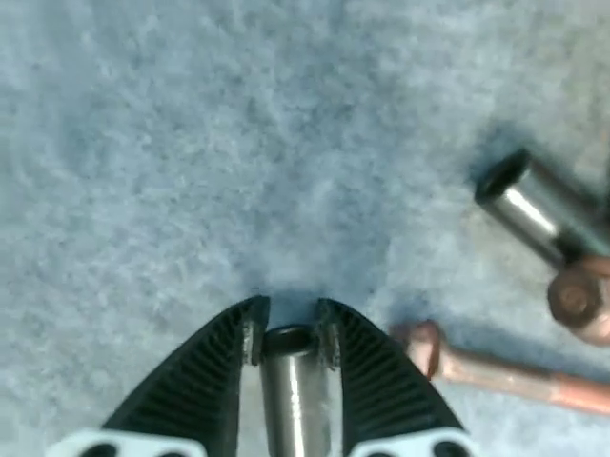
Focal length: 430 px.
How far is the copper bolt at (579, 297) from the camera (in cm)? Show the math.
True span: about 1.7 cm
Edge pixels: (579, 262), (579, 337)
Apparent span = 337 - 262 = 75 px
Distance from the camera = focal length * true span / apparent span = 430 * 1.7 / 75 = 9.7 cm
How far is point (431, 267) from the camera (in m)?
0.118
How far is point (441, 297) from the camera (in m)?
0.120
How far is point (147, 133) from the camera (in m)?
0.106
